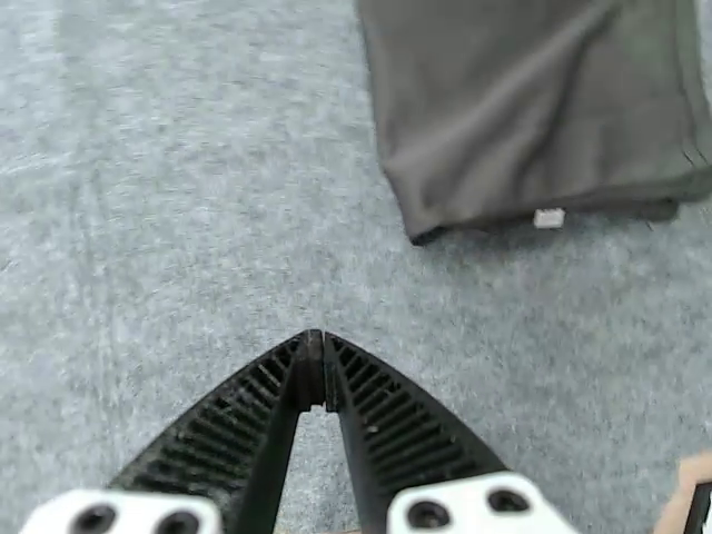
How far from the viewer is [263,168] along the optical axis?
11.24 inches

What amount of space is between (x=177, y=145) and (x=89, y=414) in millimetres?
152

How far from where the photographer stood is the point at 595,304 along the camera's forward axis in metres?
0.27

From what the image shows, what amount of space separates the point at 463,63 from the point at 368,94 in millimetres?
56

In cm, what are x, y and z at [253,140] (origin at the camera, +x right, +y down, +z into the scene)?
(-5.1, -6.9, 28.9)

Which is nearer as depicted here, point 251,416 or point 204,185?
point 251,416

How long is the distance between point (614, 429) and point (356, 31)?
0.851 feet

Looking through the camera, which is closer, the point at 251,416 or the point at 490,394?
the point at 251,416

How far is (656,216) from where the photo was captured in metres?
0.28

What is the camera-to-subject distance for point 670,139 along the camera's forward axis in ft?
0.93

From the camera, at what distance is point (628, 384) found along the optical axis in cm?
26.0

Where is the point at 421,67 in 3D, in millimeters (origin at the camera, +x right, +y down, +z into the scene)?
(45, -112, 292)

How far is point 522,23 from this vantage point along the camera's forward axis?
292mm

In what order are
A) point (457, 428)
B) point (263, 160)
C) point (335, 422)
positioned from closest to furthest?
point (457, 428) → point (335, 422) → point (263, 160)

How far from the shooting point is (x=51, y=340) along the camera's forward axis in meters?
0.27

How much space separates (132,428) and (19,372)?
0.07 m

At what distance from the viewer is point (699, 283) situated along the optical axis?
268 mm

